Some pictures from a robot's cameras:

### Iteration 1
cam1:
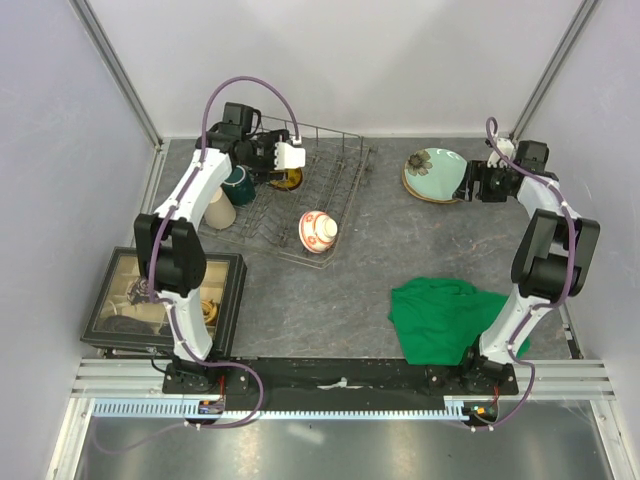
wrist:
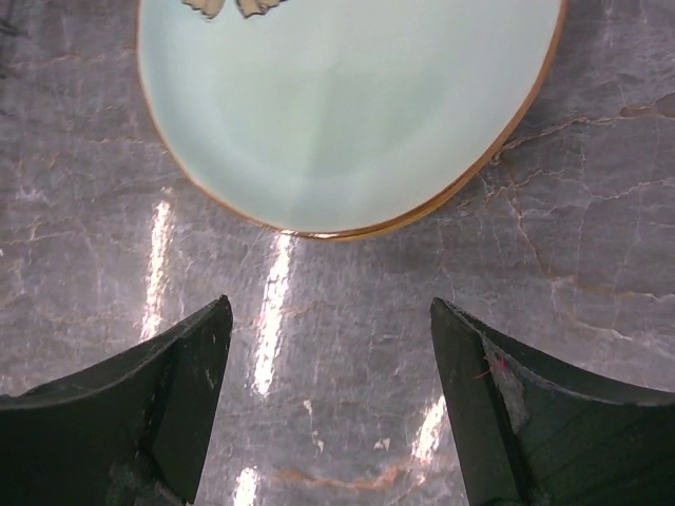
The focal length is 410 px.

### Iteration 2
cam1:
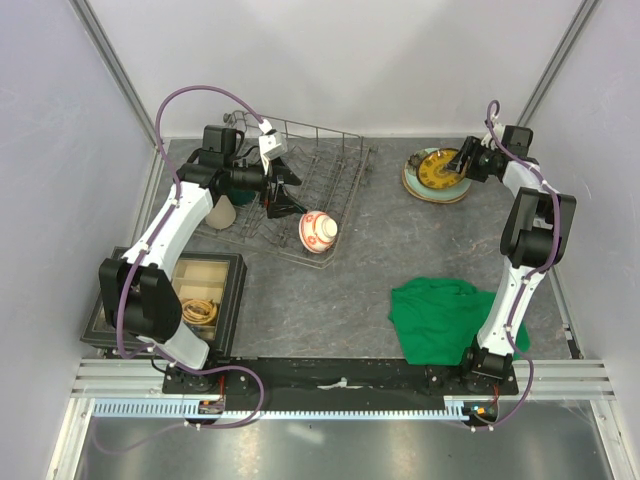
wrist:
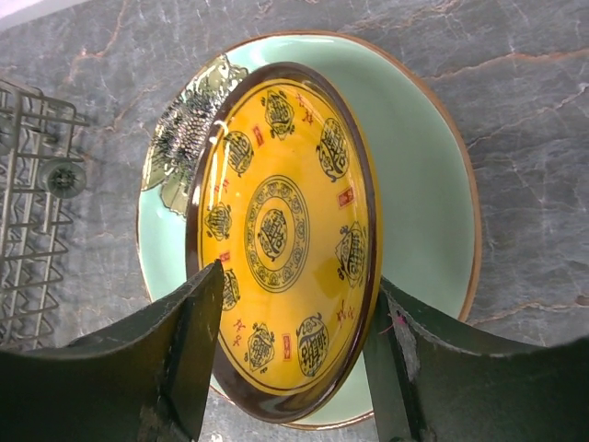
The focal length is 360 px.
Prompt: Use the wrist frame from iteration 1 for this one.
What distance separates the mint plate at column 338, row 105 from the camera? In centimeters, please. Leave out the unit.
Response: 19.4

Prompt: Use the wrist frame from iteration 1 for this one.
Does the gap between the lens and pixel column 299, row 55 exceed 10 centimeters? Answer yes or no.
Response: yes

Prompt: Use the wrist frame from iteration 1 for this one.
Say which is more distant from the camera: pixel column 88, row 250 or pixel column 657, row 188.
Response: pixel column 88, row 250

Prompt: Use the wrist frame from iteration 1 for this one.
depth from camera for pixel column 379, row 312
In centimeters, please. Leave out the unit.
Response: 22.4

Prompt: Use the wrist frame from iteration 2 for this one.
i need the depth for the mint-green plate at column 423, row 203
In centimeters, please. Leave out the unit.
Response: 14.8

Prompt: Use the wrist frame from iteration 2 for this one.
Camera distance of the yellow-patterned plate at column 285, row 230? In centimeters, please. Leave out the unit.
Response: 17.3

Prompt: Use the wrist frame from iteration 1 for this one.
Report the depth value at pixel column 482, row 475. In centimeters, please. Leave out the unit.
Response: 9.9

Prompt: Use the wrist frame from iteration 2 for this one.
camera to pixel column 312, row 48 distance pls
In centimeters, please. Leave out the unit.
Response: 16.6

